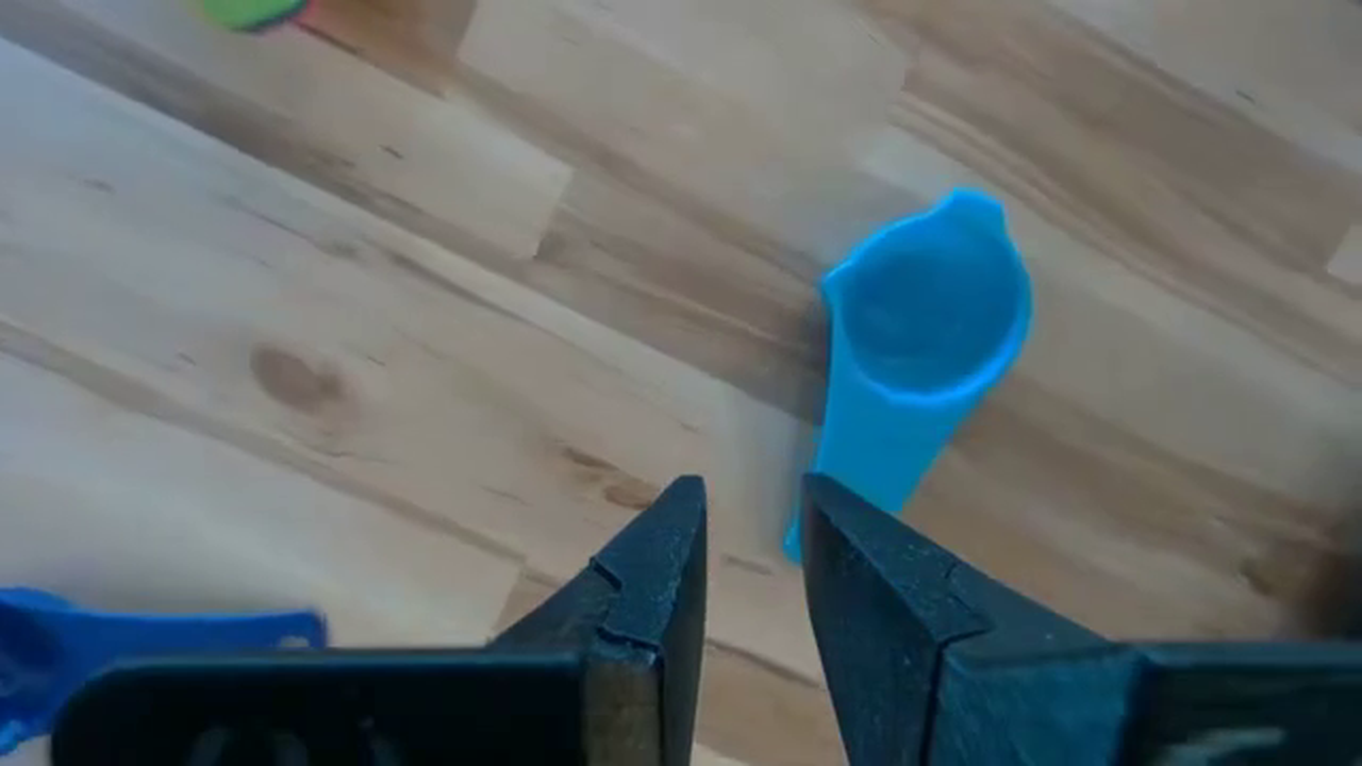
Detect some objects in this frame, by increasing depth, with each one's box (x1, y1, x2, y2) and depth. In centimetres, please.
- light blue plastic scoop: [811, 189, 1032, 513]; 22.0 cm
- light blue plastic scoop: [0, 587, 328, 755]; 23.5 cm

